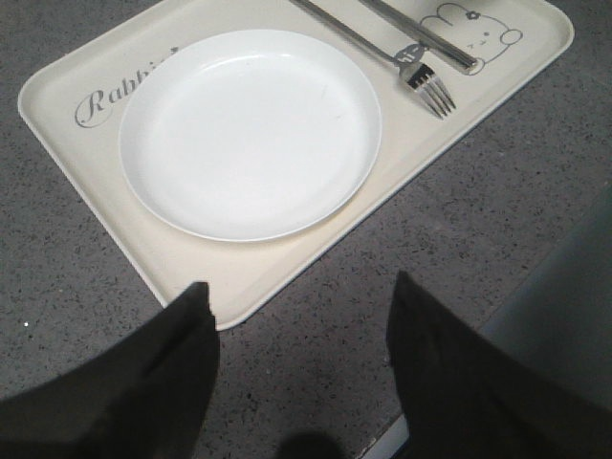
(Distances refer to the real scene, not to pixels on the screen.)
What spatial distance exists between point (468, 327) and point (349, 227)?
21.2 centimetres

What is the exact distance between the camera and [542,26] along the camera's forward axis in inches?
15.20

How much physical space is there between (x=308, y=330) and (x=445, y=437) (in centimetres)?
19.5

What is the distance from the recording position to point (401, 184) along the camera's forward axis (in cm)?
31.8

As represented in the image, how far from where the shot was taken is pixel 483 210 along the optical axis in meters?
0.312

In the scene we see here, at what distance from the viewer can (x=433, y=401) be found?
9.2 cm

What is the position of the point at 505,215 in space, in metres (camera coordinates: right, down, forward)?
(0.130, 0.005, 0.310)

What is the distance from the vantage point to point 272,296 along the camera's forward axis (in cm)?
28.6

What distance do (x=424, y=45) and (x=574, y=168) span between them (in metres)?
0.149

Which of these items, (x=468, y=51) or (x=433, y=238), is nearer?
(x=433, y=238)

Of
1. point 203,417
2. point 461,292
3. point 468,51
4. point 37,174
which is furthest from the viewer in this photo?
point 468,51

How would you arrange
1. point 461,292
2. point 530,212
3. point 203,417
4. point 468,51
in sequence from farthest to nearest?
point 468,51 > point 530,212 > point 461,292 > point 203,417

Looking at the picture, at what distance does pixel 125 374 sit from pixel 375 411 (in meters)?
0.212

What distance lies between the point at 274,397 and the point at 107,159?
0.679 ft

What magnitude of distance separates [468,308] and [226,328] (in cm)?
14.5

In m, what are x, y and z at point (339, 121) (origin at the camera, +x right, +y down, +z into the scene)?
(0.025, -0.064, 0.347)

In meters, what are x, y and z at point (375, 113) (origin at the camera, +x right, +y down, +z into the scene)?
(0.049, -0.068, 0.334)

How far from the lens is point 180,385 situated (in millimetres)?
89

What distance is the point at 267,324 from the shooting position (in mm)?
282

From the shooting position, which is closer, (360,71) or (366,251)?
(366,251)

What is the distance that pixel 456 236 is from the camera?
30.4cm

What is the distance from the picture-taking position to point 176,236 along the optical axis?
0.311 meters

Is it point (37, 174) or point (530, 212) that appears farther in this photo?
point (37, 174)
